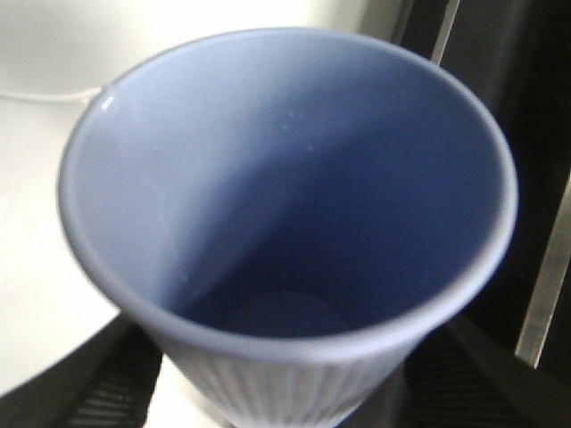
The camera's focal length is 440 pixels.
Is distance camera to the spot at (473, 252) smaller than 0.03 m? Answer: No
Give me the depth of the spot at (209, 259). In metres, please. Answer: About 0.140 m
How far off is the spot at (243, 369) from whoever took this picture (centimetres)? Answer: About 6.3 cm
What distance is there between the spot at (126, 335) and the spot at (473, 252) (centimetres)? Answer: About 6.9 cm
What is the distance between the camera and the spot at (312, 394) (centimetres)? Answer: About 7.7 cm
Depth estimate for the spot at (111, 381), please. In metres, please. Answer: About 0.081 m
